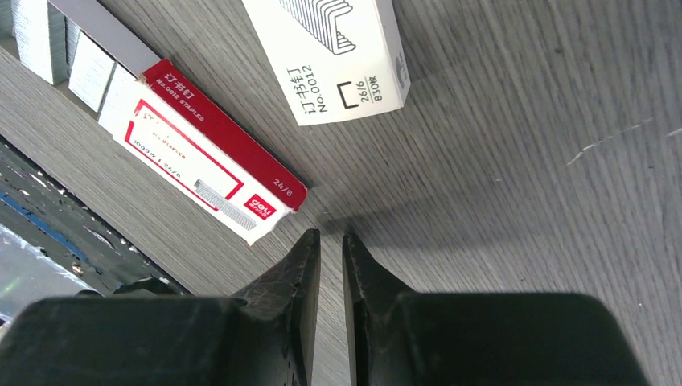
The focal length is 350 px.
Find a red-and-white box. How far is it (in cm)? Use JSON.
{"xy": [178, 133], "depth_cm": 11.6}
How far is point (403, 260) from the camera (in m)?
0.150
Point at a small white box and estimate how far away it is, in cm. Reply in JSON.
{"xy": [330, 39], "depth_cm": 7.8}
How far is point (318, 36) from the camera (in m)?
0.079
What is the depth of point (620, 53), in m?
0.077
